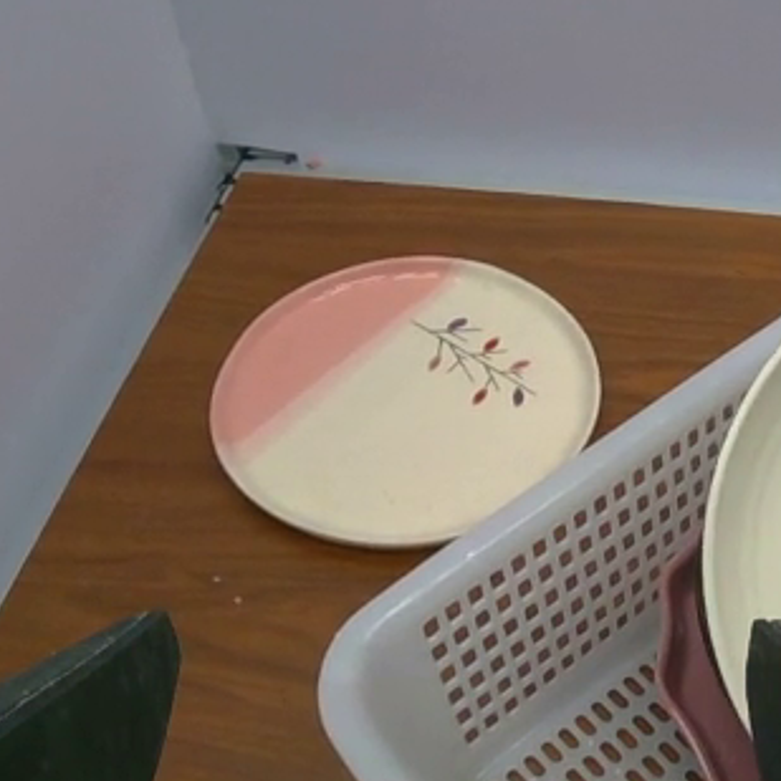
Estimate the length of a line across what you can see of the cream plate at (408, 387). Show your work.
True size ≈ 20.3 cm
Edges: (251, 499), (547, 295)
Apparent size = √((547 − 251)² + (499 − 295)²) = 359 px
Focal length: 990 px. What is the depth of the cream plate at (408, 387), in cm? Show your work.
Depth = focal length × true size / apparent size = 990 × 20.3 / 359 = 56.0 cm
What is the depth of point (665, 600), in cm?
40.2
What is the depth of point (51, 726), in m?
0.108
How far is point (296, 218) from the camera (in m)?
0.646
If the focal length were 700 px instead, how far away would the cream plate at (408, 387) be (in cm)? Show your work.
Depth = focal length × true size / apparent size = 700 × 20.3 / 359 = 39.6 cm
